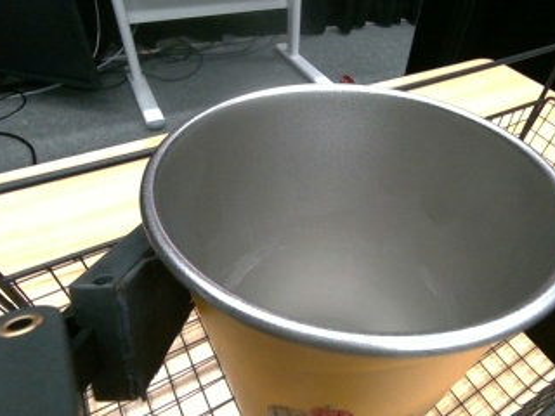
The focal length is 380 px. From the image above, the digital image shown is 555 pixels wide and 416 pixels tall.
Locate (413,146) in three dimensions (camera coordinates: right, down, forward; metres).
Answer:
(0.036, -0.016, 0.096)

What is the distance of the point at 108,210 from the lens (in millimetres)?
292

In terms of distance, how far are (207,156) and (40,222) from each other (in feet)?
0.827

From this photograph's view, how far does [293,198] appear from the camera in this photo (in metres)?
0.113

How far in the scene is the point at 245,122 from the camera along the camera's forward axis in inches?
3.54

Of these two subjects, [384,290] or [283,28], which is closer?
[384,290]

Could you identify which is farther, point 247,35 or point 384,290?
point 247,35

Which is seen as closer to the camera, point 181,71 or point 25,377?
point 25,377

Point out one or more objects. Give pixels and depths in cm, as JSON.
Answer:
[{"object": "yellow cup", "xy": [356, 260], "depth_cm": 13.3}]

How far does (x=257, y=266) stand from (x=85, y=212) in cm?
21.8

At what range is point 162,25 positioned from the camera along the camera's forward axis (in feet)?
6.156

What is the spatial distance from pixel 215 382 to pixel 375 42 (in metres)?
2.145

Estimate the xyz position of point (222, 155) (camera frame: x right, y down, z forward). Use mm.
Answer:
(-12, -12, 89)

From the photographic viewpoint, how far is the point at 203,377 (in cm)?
20.7

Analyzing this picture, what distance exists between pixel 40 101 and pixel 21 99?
0.254 feet

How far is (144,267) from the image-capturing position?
0.072 metres

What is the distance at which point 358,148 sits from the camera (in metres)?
0.102

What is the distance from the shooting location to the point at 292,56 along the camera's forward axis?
69.91 inches
